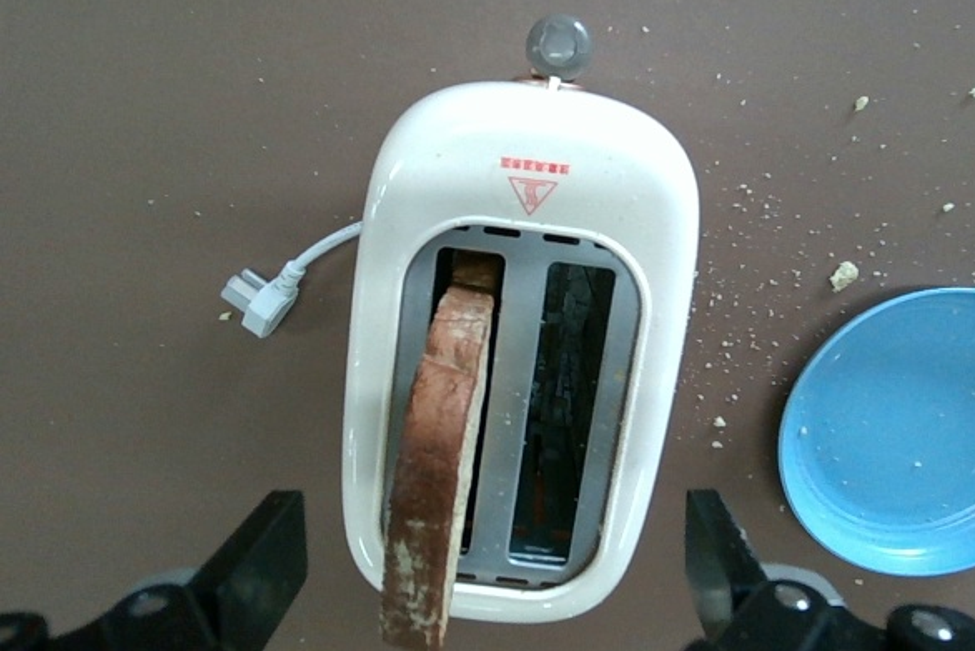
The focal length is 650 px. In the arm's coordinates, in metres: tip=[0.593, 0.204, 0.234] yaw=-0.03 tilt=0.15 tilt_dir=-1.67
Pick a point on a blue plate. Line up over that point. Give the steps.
Blue plate: pixel (922, 432)
Where the gripper would land: (513, 368)
Offset right in the image ≈ 0.258 m
Offset up in the image ≈ -0.115 m
Image right, in the arm's axes = (cos(yaw), sin(yaw)) = (cos(-0.03), sin(-0.03)) = (1.000, -0.030)
Image up, in the arm's axes = (-sin(yaw), cos(yaw)) = (0.030, 1.000)
Move = offset right × image right + offset up × image up = 0.258 × (1.000, -0.030) + (-0.115) × (0.030, 1.000) = (0.255, -0.123) m
New position = tip + move = (0.593, 0.204) + (0.255, -0.123) = (0.848, 0.081) m
Distance to move = √(0.255² + (-0.123)²) = 0.283 m
Lined up before the move (within 0.02 m)? 0.283 ≥ 0.02, so no
